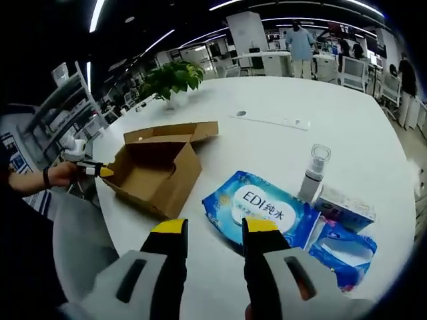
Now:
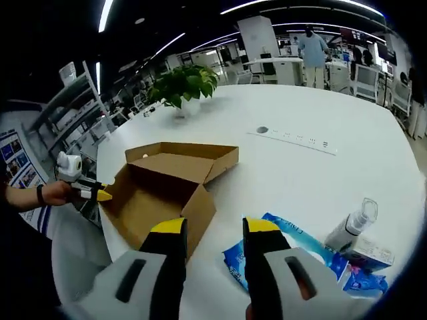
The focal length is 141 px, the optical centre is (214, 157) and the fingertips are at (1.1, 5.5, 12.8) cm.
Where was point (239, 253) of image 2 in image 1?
[216, 201]
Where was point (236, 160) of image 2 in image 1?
[216, 131]
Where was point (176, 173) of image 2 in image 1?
[167, 140]
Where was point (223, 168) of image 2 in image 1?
[205, 134]
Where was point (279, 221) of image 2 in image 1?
[249, 176]
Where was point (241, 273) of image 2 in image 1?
[218, 219]
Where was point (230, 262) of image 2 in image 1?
[208, 209]
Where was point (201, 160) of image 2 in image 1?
[188, 134]
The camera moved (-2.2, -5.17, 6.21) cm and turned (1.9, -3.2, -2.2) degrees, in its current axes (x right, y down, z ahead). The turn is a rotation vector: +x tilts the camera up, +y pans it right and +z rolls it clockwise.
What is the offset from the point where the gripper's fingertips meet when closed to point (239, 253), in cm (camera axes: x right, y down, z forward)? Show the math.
In image 1: (216, 201)
Lens distortion: too large to triangulate
Depth ~ 16.0 cm
Right of the camera ~ 3.5 cm
Down from the camera ~ 13.2 cm
From the fingertips = (right, down, depth) - fingertips = (3.5, 13.2, 16.0) - (1.1, 5.5, 12.8) = (2.4, 7.7, 3.2) cm
Between the fingers? no
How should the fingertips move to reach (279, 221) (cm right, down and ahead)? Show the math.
In image 1: (249, 176)
Lens distortion: too large to triangulate
Depth ~ 18.0 cm
Right of the camera ~ 9.8 cm
Down from the camera ~ 9.7 cm
From the fingertips = (right, down, depth) - fingertips = (9.8, 9.7, 18.0) - (1.1, 5.5, 12.8) = (8.7, 4.2, 5.2) cm
Between the fingers? no
